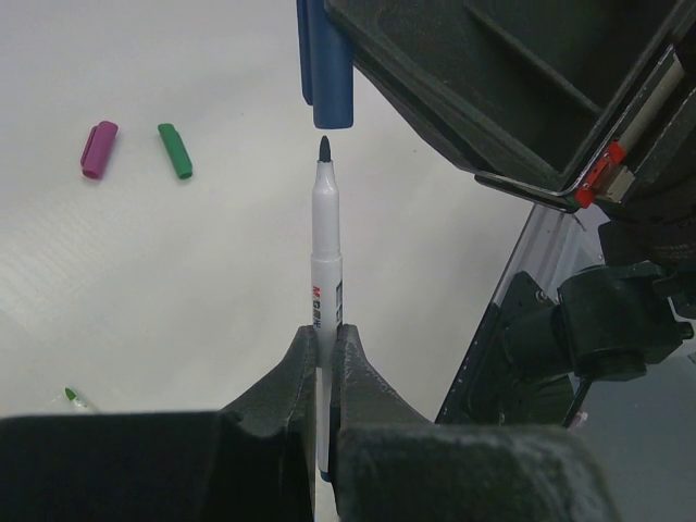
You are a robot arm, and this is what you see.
### In this image, which is closer: the spot at column 346, row 99 or the spot at column 645, row 293?
[A] the spot at column 346, row 99
[B] the spot at column 645, row 293
[A]

### In this image, which is closer: the spot at column 125, row 409 or the spot at column 567, row 141?
[A] the spot at column 567, row 141
[B] the spot at column 125, row 409
[A]

### In this image, which is closer: the spot at column 564, row 98 or the spot at column 353, row 185?
[A] the spot at column 353, row 185
[B] the spot at column 564, row 98
[B]

### what is distance of the spot at column 554, row 48 to the camera
[A] 3.5 cm
[B] 11.4 cm
[C] 6.3 cm
[D] 20.6 cm
[B]

### How far is it from the spot at column 645, row 293 over to the spot at column 346, row 99?
[A] 64.5 cm
[B] 30.7 cm
[B]

